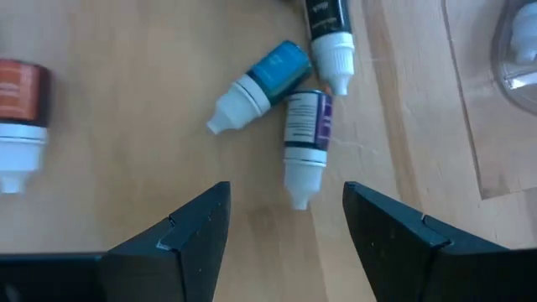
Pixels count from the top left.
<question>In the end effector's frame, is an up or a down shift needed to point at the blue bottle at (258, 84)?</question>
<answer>up</answer>
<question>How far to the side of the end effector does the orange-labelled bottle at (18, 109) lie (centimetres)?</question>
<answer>9.9 left</answer>
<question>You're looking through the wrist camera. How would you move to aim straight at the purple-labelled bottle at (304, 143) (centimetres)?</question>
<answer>0.4 right / 2.0 up</answer>
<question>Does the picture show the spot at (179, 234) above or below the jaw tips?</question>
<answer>Below.</answer>
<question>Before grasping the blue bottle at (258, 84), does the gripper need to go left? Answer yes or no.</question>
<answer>Yes.</answer>
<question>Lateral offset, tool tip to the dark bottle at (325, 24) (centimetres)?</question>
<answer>1.3 right</answer>
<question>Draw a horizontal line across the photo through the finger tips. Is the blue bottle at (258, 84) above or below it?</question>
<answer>Above.</answer>
